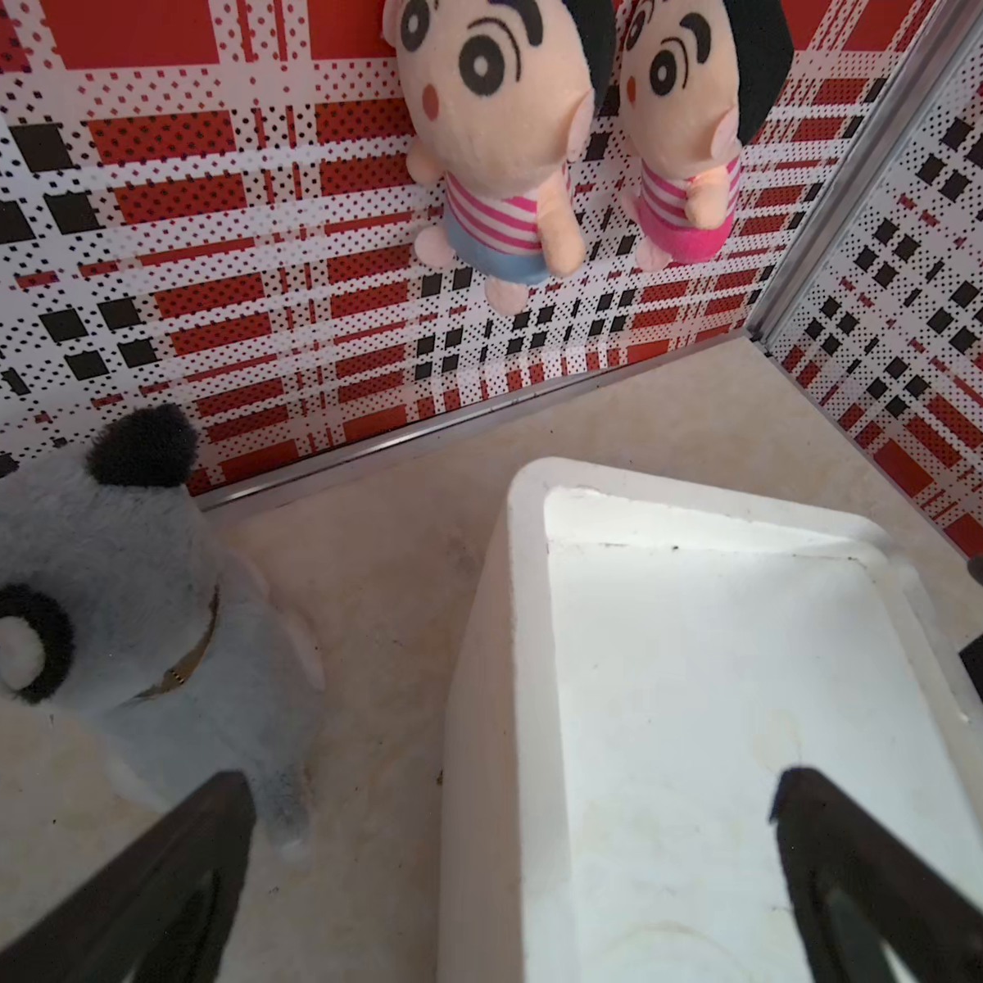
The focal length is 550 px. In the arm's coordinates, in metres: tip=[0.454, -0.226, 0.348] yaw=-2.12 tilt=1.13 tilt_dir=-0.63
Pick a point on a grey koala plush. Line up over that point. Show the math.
Grey koala plush: pixel (97, 609)
Where the gripper would land: (423, 901)
Error right in the image: about -0.153 m
Error up in the image: about 0.085 m
Image right, in the arm's axes = (cos(yaw), sin(yaw)) = (cos(-2.12), sin(-2.12)) = (-0.522, -0.853)
Image up, in the arm's axes = (-sin(yaw), cos(yaw)) = (0.853, -0.522)
Move = error right * image right + error up * image up = -0.153 * (-0.522, -0.853) + 0.085 * (0.853, -0.522) = (0.152, 0.086) m
Goal = tip + move = (0.454, -0.226) + (0.152, 0.086) = (0.606, -0.140) m
Distance to move = sqrt(0.152^2 + 0.086^2) = 0.175 m
Lined up before moving (within 0.02 m)? 0.175 >= 0.02, so no
